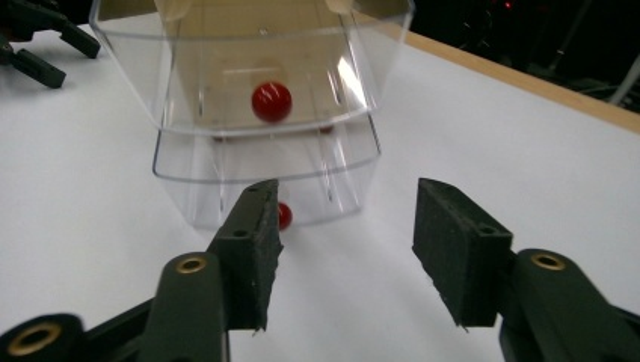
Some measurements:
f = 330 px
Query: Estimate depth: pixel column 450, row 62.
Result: 16.2 in from the camera.
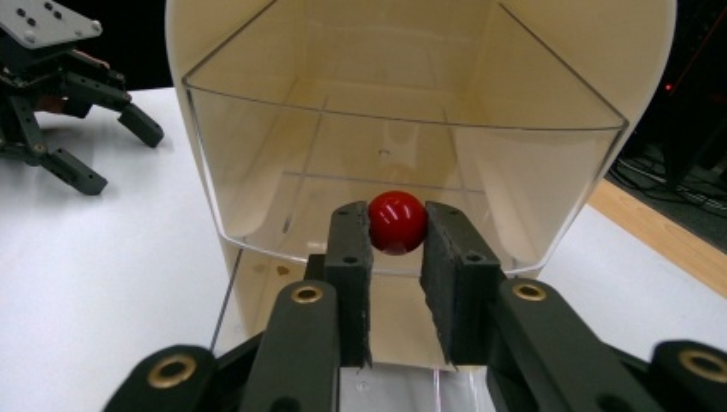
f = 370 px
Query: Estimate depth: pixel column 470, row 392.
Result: 8.1 in from the camera.
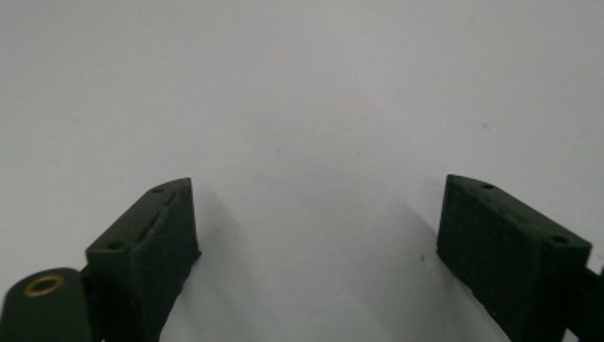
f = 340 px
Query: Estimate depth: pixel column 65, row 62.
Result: 5.3 in from the camera.
